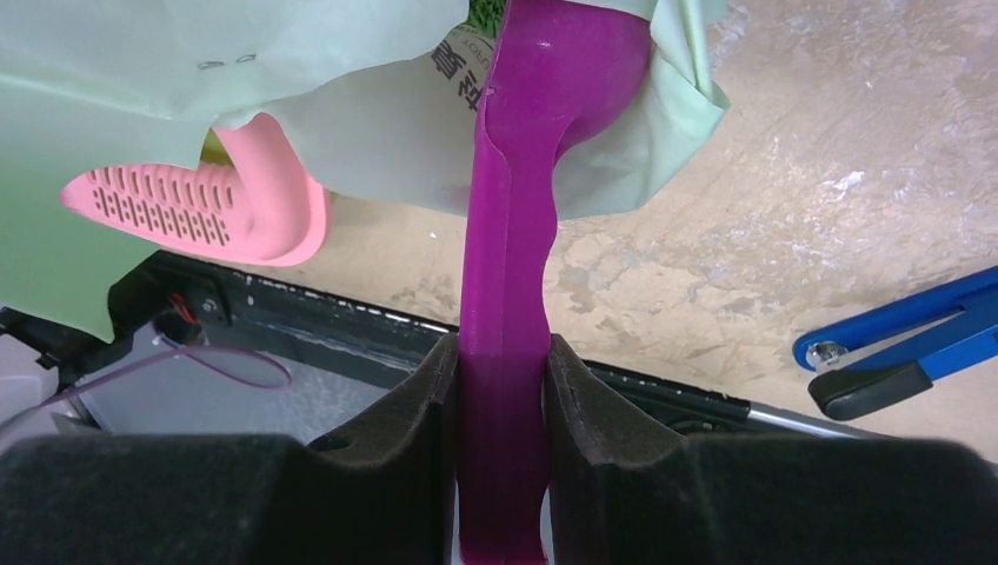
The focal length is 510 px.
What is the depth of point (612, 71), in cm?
14.2
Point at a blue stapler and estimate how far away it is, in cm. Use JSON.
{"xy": [857, 389], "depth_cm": 33.1}
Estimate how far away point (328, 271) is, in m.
0.494
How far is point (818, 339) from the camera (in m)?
0.375
